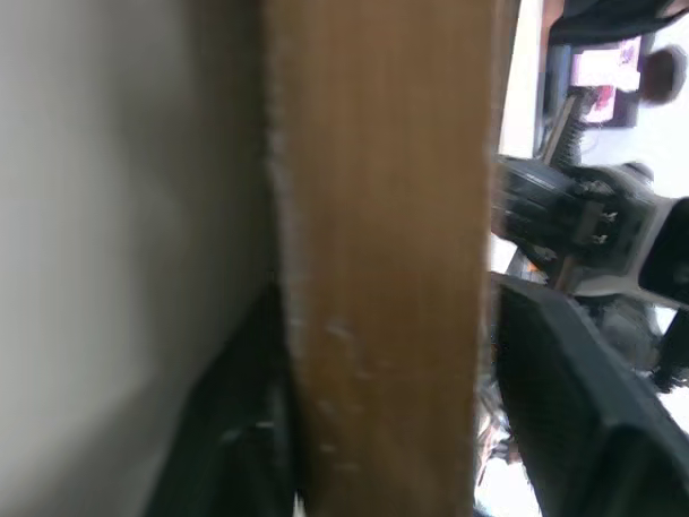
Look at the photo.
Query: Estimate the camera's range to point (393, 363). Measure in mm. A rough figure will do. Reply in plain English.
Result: Point (393, 363) appears at a camera distance of 62 millimetres.
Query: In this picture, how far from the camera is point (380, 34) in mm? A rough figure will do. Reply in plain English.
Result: The camera depth at point (380, 34) is 56 millimetres.
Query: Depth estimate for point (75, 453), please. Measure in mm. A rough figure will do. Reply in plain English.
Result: Point (75, 453) lies at roughly 66 millimetres from the camera.
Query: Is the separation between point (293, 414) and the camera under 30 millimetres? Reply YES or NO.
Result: NO
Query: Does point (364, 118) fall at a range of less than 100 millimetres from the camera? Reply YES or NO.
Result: YES
